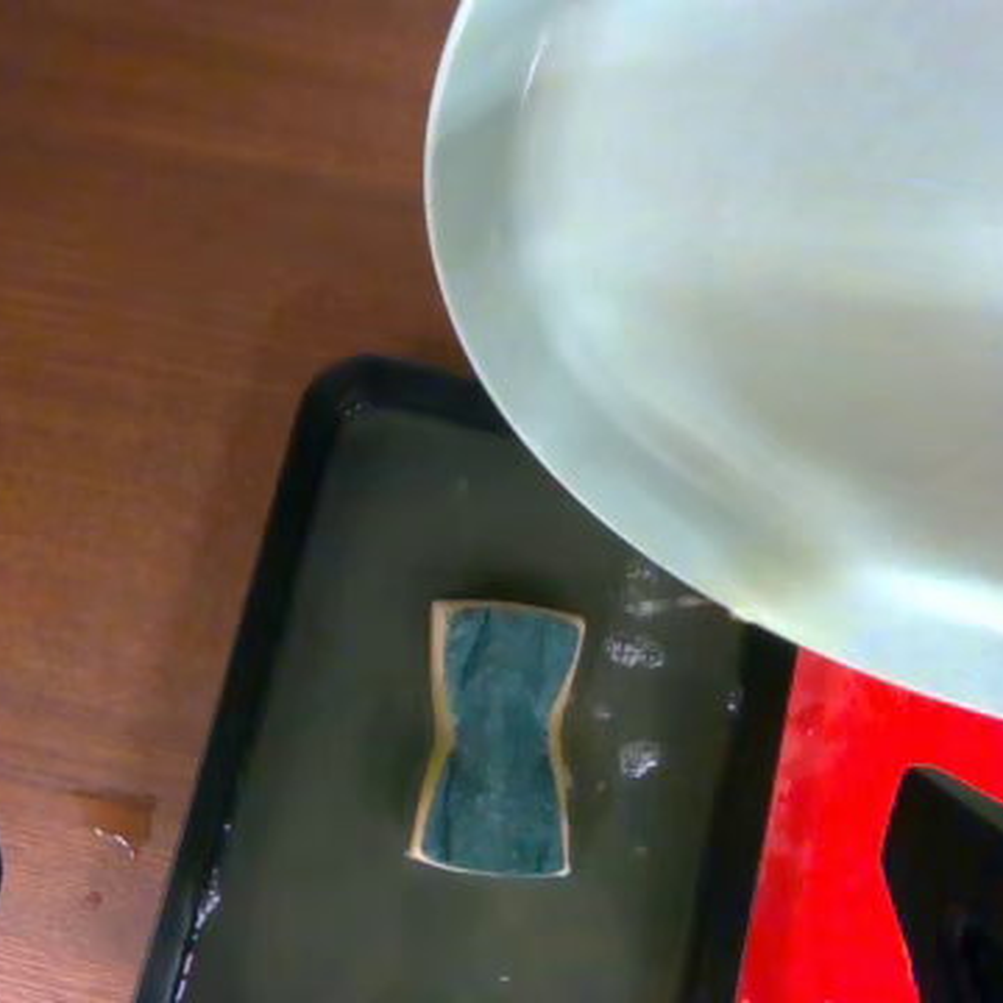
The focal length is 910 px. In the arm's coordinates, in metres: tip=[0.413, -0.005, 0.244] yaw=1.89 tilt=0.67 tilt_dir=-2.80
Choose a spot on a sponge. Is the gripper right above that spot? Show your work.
Sponge: pixel (491, 817)
Spot straight below the gripper: (458, 736)
Gap right in the picture ≈ 0.012 m
Gap up in the picture ≈ -0.026 m
Picture right, in the arm's axes = (cos(yaw), sin(yaw)) = (cos(1.89), sin(1.89)) = (-0.314, 0.949)
Picture up, in the arm's axes = (-sin(yaw), cos(yaw)) = (-0.949, -0.314)
Move = gap right × picture right + gap up × picture up = 0.012 × (-0.314, 0.949) + (-0.026) × (-0.949, -0.314) = (0.021, 0.020) m
Goal = tip + move = (0.413, -0.005) + (0.021, 0.020) = (0.434, 0.015) m
Length of the move = √(0.021² + 0.020²) = 0.029 m
Lined up (within 0.02 m)? 0.029 ≥ 0.02, so no
